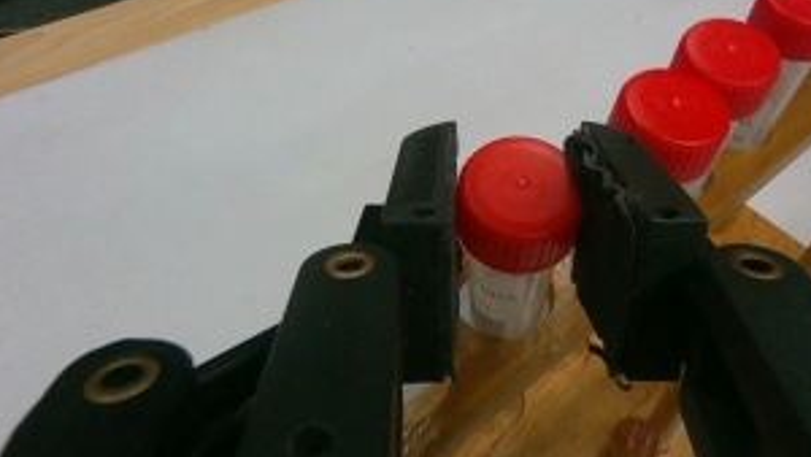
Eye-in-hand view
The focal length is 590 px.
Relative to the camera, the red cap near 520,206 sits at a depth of 8.0 cm.
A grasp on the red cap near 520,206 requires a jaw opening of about 1.7 cm.
